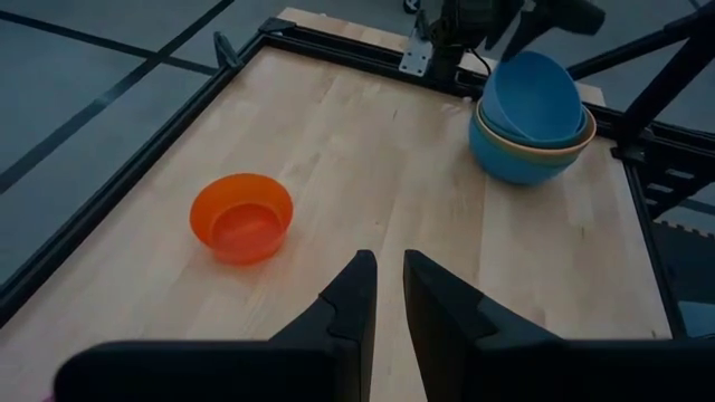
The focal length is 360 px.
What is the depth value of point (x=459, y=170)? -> Point (x=459, y=170) sits about 586 mm away.
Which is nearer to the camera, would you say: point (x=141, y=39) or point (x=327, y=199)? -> It's point (x=327, y=199).
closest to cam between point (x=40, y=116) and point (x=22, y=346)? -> Should be point (x=22, y=346).
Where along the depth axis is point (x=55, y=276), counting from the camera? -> The depth is 401 mm.
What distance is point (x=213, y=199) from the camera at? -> About 455 mm.
